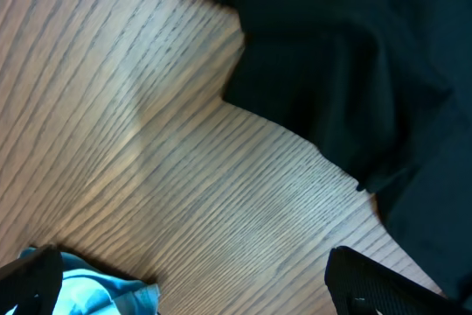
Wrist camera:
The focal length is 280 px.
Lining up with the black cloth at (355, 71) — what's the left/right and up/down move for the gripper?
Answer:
right 93 mm; up 48 mm
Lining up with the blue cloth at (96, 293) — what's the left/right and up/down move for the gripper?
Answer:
left 83 mm; down 134 mm
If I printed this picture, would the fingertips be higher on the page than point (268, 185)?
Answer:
no
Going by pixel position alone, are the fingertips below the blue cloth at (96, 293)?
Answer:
no
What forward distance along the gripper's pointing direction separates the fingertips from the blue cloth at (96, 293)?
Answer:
97 mm
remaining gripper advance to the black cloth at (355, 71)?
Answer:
98 mm
